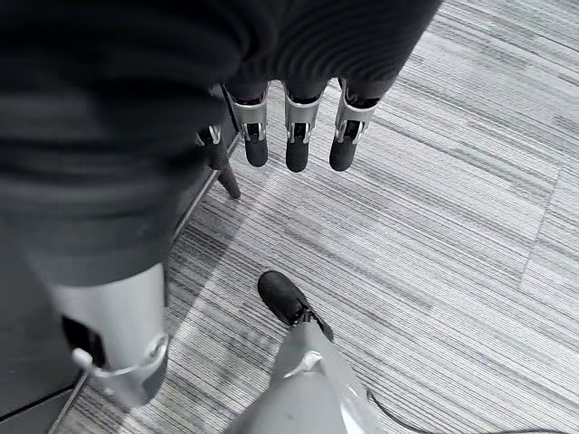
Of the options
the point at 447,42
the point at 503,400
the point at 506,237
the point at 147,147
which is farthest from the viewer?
the point at 447,42

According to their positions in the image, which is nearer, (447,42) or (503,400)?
(503,400)

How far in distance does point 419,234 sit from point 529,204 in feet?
0.783

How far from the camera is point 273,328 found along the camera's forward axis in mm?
574

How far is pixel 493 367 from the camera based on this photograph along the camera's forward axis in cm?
53.5

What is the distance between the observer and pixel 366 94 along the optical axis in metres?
0.094

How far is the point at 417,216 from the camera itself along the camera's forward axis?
1.997 feet

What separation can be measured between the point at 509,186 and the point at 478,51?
344 mm

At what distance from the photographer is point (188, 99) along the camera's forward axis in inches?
2.11

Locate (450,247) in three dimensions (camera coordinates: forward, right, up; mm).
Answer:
(590, 357, -35)

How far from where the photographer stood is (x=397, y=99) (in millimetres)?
675

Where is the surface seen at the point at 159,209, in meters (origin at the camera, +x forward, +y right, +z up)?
(0.060, -0.024, 0.004)

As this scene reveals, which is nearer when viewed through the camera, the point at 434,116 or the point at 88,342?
the point at 88,342

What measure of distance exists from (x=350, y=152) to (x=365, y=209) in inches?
18.80

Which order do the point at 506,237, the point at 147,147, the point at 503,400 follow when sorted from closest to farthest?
the point at 147,147 → the point at 503,400 → the point at 506,237

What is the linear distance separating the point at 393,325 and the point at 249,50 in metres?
0.598

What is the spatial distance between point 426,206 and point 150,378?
0.645 metres

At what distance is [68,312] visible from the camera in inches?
2.42

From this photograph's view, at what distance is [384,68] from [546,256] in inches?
28.49

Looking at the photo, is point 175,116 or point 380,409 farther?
point 380,409

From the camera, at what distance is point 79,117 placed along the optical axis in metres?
0.044

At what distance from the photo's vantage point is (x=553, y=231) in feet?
1.917

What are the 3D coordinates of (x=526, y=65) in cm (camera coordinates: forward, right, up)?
(67.0, 59.1, 38.8)
